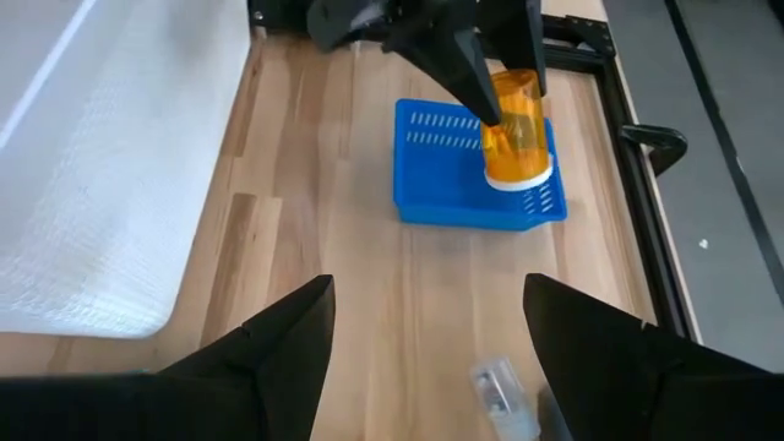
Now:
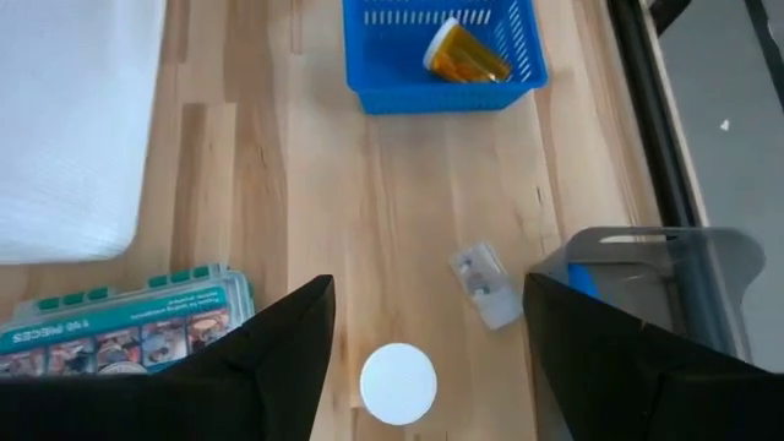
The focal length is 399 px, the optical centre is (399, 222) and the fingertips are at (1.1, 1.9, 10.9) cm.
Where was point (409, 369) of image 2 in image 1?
out of view
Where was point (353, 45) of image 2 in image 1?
[400, 161]
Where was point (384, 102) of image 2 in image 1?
[420, 214]
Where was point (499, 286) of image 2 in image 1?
[516, 405]
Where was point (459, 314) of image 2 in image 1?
[475, 429]
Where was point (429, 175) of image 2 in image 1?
[453, 285]
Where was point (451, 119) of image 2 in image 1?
[476, 234]
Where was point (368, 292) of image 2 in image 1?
[388, 397]
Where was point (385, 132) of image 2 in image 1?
[416, 239]
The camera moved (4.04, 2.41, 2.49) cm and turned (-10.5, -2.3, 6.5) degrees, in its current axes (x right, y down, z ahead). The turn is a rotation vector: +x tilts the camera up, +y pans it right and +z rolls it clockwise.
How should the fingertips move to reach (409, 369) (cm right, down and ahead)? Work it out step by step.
Match in image 1: out of view, so can't triangulate
Estimated depth ≈ 23.2 cm
Right of the camera = (x − centre x) × depth / focal length = (409 − 399) × 23.2 / 399 = 0.6 cm
Down from the camera = (y − centre y) × depth / focal length = (369 − 222) × 23.2 / 399 = 8.5 cm
Offset = (right, down, depth) − fingertips = (0.6, 8.5, 23.2) − (1.1, 1.9, 10.9) = (-0.5, 6.6, 12.3) cm
Between the fingers? no
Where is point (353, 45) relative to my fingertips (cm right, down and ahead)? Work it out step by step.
Match in image 1: (400, 161)
Lens distortion: small
Without the rotation = (400, 161) rotated by (10.5, 2.3, -6.5) degrees = (405, 83)
Disparity in x = 405 − 353 = 52 px
Pixels from centre = 405 − 399 = 6 px
Depth = (focal length × move right − pixels from centre × move ahead) / disparity = (399 × 4.04 − 6 × 2.49) / 52 = (1611.96 − 14.94) / 52 = 1597.02 / 52 = 30.7 cm
Right of the camera = (x − centre x) × depth / focal length = (353 − 399) × 30.7 / 399 = -3.5 cm
Down from the camera = (y − centre y) × depth / focal length = (45 − 222) × 30.7 / 399 = -13.6 cm
Offset = (right, down, depth) − fingertips = (-3.5, -13.6, 30.7) − (1.1, 1.9, 10.9) = (-4.6, -15.5, 19.8) cm
Between the fingers? no
